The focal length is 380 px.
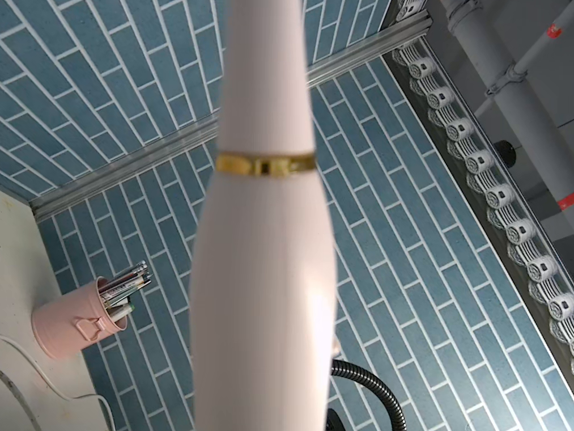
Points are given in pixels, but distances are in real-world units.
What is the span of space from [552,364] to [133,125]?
0.908 metres

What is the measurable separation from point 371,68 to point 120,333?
74.5cm

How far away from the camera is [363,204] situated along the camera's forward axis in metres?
0.809

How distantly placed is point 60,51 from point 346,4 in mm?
500

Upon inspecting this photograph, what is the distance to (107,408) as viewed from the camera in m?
0.660

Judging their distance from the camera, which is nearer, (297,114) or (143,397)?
(297,114)

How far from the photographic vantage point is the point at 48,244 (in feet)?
2.452

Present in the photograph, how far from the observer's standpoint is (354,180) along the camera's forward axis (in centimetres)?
82.1

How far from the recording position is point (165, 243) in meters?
0.768

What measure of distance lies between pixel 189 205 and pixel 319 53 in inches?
15.80

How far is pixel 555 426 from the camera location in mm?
720

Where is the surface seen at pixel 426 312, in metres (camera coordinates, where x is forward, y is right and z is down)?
(0.761, 0.272, 0.183)

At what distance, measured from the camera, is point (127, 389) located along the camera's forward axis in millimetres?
692

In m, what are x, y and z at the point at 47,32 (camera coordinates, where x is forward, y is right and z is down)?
(0.493, -0.308, -0.217)

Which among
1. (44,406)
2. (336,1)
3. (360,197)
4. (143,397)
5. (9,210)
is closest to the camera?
(44,406)

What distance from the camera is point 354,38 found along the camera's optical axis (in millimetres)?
864

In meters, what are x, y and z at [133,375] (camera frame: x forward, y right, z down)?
(0.699, -0.304, 0.295)

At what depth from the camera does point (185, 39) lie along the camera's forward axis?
62.5cm

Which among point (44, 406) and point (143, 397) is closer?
point (44, 406)

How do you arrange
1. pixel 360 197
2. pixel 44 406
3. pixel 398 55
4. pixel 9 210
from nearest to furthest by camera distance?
pixel 44 406 < pixel 9 210 < pixel 360 197 < pixel 398 55

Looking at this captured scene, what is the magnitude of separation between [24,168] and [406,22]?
81.8 centimetres

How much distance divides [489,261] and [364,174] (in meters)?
0.297

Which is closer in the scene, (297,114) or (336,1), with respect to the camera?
(297,114)
